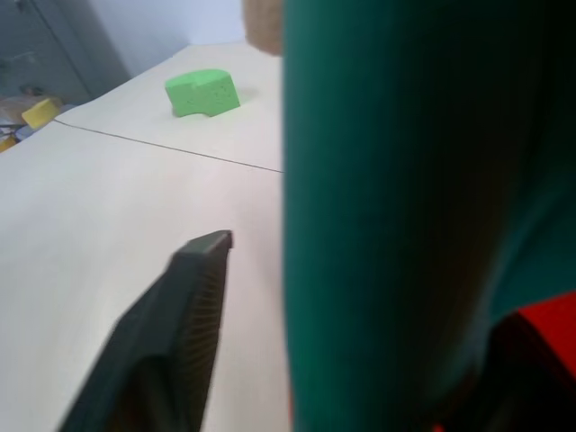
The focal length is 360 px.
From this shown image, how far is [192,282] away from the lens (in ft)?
0.226

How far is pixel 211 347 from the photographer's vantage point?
7.5cm

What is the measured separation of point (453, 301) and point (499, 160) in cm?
2.5

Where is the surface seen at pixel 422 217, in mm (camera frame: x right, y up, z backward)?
(22, 0, -57)

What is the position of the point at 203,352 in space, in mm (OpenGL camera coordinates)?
(-16, -27, -70)

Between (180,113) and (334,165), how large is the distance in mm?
468

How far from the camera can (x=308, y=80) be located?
45mm

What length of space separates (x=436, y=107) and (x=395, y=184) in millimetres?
13

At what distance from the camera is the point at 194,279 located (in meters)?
0.069

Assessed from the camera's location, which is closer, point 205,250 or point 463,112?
point 463,112

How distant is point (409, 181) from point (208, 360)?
0.173 feet

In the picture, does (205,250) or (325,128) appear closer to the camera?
(325,128)

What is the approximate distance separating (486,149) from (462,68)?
13mm

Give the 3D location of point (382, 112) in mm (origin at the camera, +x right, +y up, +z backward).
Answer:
(13, 14, -47)

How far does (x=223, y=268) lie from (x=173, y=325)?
26 mm

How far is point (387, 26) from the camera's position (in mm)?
38

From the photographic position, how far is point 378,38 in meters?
0.039

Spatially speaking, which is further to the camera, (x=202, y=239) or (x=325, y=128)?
(x=202, y=239)

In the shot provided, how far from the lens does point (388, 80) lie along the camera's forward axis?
1.77 inches

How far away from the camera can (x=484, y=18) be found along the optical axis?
47 millimetres

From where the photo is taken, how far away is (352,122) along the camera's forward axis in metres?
0.044
